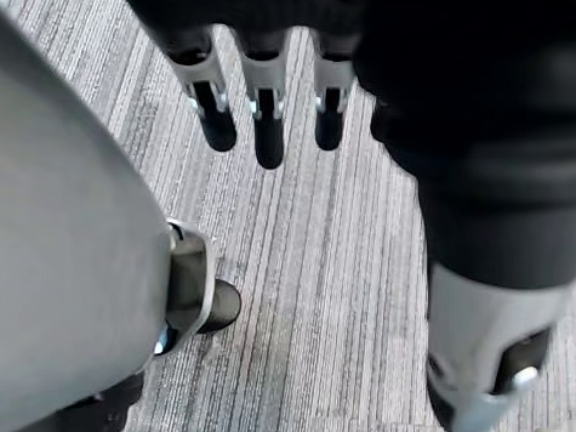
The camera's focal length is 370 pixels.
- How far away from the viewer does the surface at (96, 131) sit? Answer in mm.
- ~98 mm
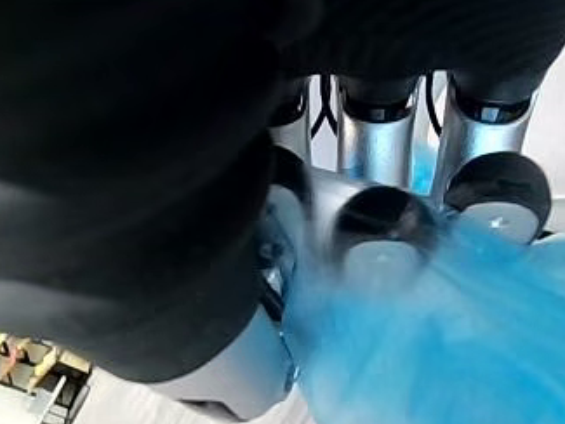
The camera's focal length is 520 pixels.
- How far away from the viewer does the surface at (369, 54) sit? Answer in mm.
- ~84 mm
